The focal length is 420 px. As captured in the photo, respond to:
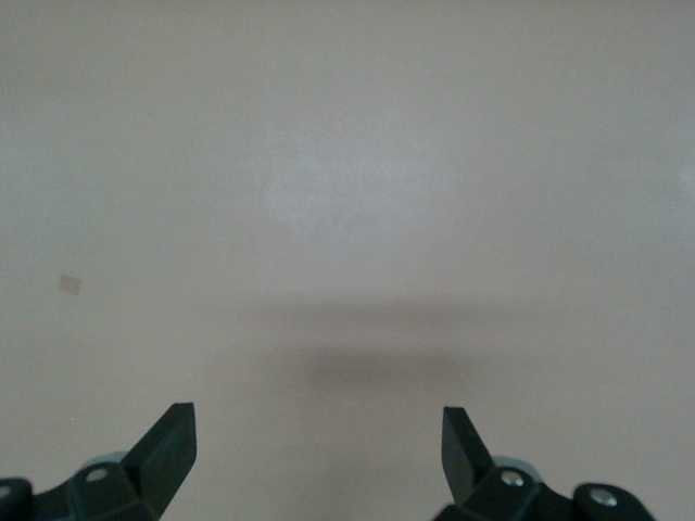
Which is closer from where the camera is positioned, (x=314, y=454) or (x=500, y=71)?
(x=500, y=71)

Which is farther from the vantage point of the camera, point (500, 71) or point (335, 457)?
point (335, 457)

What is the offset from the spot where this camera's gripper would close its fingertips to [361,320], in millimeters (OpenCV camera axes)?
(25, 20, 407)

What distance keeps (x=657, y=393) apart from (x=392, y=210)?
0.440 m

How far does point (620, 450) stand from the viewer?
22.59 inches

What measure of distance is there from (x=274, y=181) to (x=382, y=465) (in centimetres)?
41.8

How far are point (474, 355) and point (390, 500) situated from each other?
0.778ft

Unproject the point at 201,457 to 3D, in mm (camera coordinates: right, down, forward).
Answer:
(-210, 276, 589)

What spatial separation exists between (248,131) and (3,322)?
437 mm

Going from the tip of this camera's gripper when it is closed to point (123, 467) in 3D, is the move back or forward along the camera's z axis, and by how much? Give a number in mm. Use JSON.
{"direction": "back", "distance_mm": 49}

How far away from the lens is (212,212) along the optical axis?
1.864 ft

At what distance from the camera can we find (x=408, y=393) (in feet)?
1.889

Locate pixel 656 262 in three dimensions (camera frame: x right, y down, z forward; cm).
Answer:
(41.0, 0.0, 55.7)

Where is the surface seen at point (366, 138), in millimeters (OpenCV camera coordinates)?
(22, -164, 557)

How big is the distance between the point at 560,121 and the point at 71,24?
2.179 ft

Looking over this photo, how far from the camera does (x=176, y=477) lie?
135 mm

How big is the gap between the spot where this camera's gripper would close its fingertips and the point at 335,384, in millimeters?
428

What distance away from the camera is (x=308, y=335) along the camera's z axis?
57.4cm

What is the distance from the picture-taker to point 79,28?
557 mm

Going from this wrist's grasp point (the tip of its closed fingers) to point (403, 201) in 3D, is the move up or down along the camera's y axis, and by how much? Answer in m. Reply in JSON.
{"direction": "up", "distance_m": 0.141}

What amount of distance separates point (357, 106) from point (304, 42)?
0.110 meters

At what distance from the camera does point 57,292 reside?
1.906 ft

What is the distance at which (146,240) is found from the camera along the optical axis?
1.880 ft

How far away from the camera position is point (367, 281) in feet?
1.864
